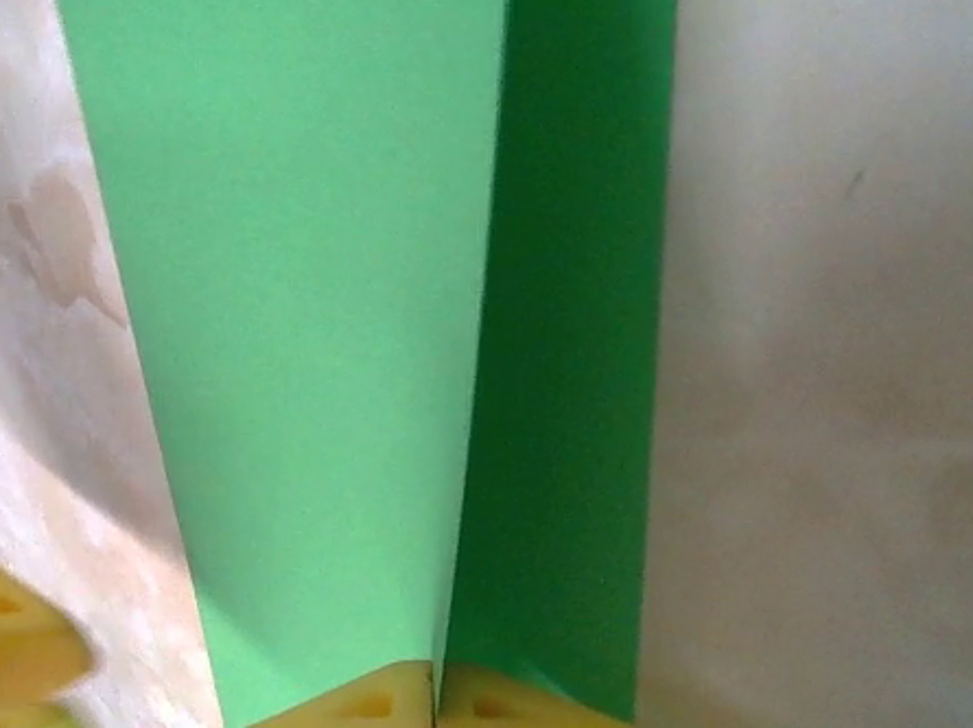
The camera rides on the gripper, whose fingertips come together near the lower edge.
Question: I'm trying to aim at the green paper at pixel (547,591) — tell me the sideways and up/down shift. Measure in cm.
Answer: Just 1.3 cm to the right and 1.2 cm up.

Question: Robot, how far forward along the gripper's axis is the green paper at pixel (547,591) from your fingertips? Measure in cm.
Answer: 0.5 cm from the fingertips.

